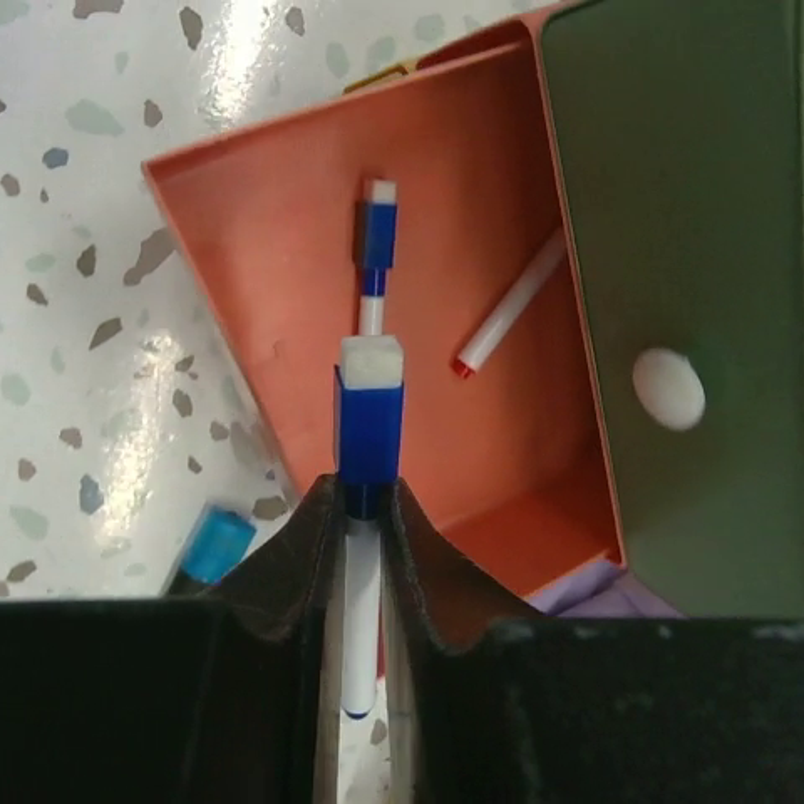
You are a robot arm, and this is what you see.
**Question:** Does the red-tipped pen at pixel (496, 327) fail to be nearer the lens than the blue cap at pixel (369, 419)?
**Answer:** Yes

**Question:** Scanning the photo from left to right, which object comes up first: the red-tipped pen at pixel (496, 327) or the blue cap at pixel (369, 419)?
**Answer:** The blue cap

**Question:** Were the blue cap at pixel (369, 419) swapped with the red-tipped pen at pixel (496, 327), would the blue cap at pixel (369, 419) move toward the right side of the frame?
**Answer:** Yes

